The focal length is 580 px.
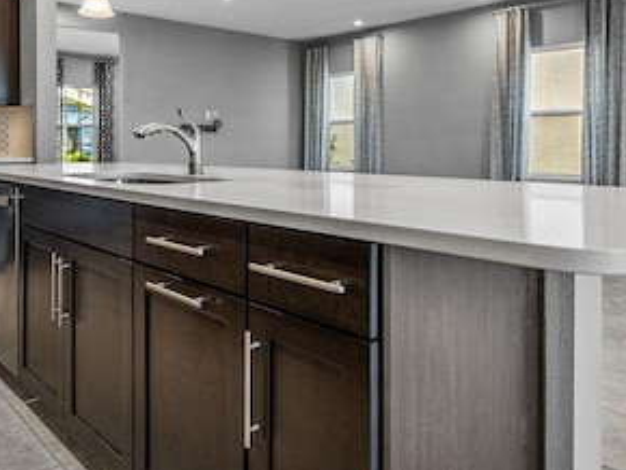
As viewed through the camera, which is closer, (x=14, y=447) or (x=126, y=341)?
(x=126, y=341)

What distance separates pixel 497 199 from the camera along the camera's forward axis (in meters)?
1.45

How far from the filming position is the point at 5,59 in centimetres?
447

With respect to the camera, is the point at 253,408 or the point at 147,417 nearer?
the point at 253,408

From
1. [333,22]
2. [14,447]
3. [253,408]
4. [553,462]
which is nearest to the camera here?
[253,408]

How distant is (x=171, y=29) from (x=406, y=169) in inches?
151

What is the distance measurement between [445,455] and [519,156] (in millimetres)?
6524

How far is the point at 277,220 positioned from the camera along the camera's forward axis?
1.11m

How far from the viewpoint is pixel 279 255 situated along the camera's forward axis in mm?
1140

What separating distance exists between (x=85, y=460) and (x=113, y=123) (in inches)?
226

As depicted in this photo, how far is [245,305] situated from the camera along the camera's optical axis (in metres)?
1.22

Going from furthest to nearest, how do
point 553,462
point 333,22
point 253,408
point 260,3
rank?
1. point 333,22
2. point 260,3
3. point 553,462
4. point 253,408

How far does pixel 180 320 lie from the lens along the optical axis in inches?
55.2

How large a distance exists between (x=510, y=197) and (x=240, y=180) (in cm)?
95

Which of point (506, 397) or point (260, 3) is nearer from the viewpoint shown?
point (506, 397)

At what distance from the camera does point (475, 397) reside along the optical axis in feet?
4.01

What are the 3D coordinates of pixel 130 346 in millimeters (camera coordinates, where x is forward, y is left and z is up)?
(1581, 511, -298)

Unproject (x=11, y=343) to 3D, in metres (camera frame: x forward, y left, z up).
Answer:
(2.31, 1.26, -0.45)

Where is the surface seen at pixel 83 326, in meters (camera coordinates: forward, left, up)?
(1.80, 0.74, -0.29)

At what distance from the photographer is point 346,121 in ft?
30.7

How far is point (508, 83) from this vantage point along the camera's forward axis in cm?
707

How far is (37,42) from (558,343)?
4459mm

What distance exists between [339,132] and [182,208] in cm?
833
